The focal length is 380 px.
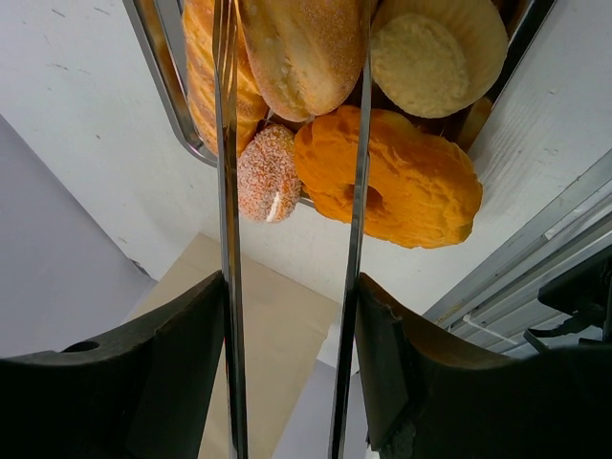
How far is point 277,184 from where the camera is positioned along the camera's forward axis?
308 millimetres

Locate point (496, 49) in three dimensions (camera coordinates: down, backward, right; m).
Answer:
(-0.083, -0.165, 0.085)

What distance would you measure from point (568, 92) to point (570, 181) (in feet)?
0.216

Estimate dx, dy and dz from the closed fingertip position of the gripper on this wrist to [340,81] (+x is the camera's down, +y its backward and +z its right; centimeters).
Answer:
(-9.9, -5.1, 2.5)

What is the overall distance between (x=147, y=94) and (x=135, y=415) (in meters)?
0.362

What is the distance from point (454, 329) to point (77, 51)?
0.536m

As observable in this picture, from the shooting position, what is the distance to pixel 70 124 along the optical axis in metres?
0.493

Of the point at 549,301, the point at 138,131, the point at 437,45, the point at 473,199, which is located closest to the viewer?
the point at 437,45

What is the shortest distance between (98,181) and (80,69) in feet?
0.949

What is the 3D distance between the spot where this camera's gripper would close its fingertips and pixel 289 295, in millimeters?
451

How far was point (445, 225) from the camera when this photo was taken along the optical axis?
0.239 metres

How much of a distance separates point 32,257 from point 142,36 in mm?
662

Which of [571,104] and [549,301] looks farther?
[549,301]

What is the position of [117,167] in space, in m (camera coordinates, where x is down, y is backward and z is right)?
(-0.099, -0.545, -0.277)

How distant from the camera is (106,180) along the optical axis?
0.605 meters

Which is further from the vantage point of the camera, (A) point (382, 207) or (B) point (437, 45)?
(A) point (382, 207)

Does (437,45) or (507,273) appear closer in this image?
(437,45)

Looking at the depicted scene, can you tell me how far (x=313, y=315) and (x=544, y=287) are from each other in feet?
1.083

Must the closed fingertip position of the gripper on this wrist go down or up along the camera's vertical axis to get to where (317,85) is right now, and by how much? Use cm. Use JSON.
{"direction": "up", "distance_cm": 9.8}

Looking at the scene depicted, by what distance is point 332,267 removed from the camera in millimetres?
501

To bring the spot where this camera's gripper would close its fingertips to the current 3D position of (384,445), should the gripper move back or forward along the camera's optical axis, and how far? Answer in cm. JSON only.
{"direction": "back", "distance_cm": 5.8}

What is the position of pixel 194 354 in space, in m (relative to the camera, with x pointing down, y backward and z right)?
(0.033, -0.102, -0.031)

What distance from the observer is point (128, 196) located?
624 millimetres

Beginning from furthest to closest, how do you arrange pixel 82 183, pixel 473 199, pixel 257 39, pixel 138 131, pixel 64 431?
pixel 82 183 > pixel 138 131 > pixel 473 199 > pixel 257 39 > pixel 64 431

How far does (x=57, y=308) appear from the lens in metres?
0.873

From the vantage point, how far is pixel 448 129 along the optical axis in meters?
0.236

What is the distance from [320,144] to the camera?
0.241 m
